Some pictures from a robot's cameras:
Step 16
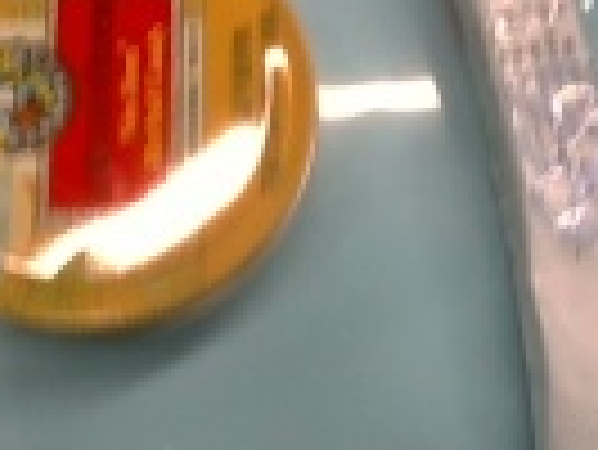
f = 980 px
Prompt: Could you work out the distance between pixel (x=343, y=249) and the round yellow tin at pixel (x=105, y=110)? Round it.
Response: approx. 5 centimeters

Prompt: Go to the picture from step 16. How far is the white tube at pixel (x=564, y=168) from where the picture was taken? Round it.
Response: approx. 16 centimeters

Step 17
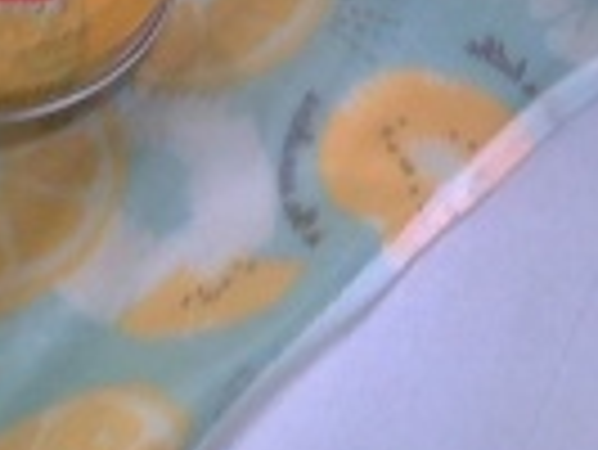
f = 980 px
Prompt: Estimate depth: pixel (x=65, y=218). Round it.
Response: approx. 17 centimeters

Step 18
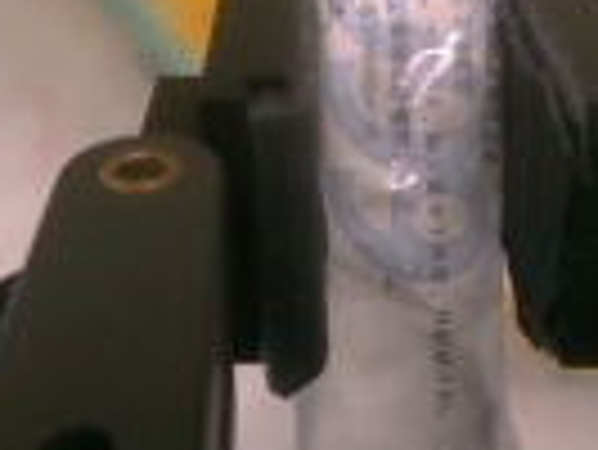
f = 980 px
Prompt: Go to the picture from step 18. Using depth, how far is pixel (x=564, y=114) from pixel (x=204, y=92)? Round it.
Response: approx. 3 centimeters

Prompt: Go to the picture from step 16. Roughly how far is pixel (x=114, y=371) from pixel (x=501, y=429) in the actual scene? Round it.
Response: approx. 7 centimeters

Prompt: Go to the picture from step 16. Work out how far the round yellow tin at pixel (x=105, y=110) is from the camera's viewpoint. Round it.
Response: approx. 15 centimeters

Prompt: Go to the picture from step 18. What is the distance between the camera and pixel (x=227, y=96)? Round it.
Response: approx. 8 centimeters

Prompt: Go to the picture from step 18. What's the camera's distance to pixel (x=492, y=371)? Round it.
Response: approx. 10 centimeters

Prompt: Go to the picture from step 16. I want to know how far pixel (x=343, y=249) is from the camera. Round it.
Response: approx. 17 centimeters

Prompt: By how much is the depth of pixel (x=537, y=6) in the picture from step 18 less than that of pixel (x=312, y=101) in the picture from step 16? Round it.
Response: 6 centimeters

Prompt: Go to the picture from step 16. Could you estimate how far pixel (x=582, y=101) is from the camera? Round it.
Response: approx. 16 centimeters

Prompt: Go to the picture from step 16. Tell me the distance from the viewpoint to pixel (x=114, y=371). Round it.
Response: approx. 17 centimeters

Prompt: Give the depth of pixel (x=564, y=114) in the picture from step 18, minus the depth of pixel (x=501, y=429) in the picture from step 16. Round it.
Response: -9 centimeters

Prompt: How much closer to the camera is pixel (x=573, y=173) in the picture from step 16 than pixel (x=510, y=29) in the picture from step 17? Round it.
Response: 4 centimeters

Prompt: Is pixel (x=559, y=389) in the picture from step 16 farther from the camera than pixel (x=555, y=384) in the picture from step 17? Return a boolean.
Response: false

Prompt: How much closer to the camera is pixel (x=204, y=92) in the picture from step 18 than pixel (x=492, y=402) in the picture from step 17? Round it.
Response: 10 centimeters

